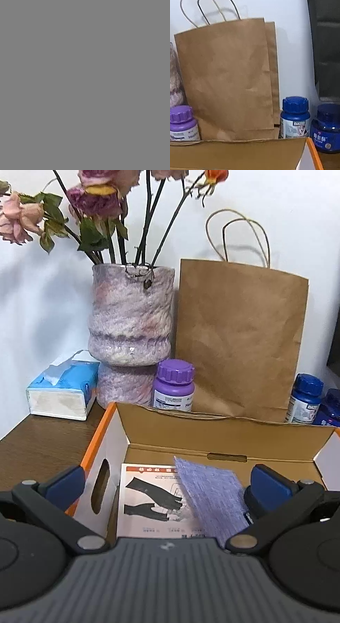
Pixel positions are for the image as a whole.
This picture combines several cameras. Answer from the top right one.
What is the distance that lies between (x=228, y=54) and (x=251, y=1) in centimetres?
13.6

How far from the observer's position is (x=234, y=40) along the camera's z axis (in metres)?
0.377

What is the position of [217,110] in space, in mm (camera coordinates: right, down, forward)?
(-77, 52, 415)

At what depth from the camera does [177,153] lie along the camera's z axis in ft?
1.122

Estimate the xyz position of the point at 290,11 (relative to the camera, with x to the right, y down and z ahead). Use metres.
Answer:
(0.074, -0.155, 0.412)

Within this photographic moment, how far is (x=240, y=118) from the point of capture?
0.400 metres

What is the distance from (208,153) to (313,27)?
0.290 m

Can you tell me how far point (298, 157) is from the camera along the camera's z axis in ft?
1.069

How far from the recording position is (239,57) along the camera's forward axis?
1.253 ft

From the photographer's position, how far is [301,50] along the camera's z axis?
42.8 cm

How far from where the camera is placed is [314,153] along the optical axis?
0.267 metres

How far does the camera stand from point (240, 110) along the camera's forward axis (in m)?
0.397

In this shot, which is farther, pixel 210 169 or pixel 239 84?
pixel 239 84

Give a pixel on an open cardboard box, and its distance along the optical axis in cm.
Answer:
(224, 157), 33.5 cm

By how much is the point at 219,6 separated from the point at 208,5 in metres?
0.026

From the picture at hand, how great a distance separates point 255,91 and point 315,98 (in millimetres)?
143

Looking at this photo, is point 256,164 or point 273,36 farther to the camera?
point 273,36

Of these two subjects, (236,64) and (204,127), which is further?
(204,127)
